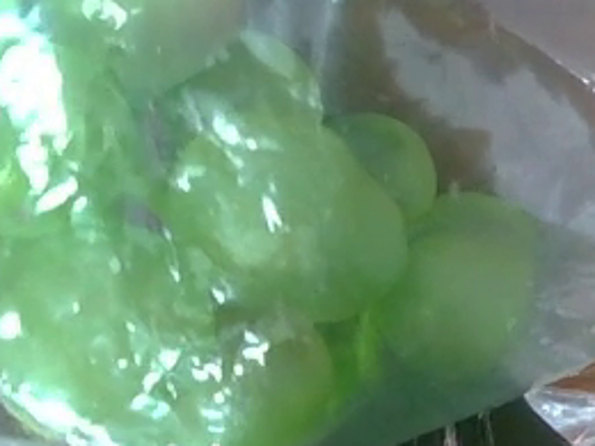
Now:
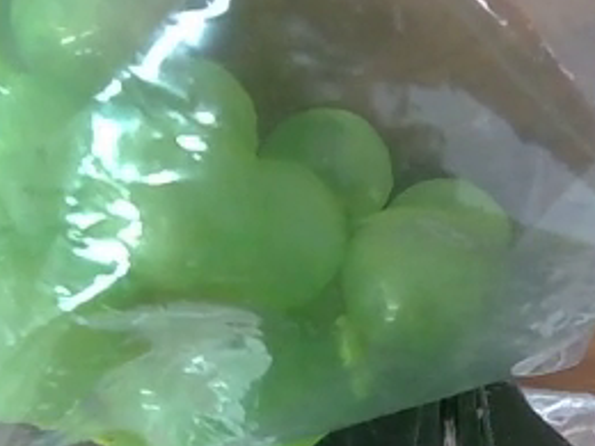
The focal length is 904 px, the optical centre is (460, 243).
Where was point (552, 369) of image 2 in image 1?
out of view
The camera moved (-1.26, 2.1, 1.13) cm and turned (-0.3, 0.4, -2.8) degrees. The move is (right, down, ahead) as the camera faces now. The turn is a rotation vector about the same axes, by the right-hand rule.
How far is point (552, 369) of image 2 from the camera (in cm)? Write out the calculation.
Same point in image 1: out of view, so can't triangulate
Estimated depth ≈ 16.1 cm
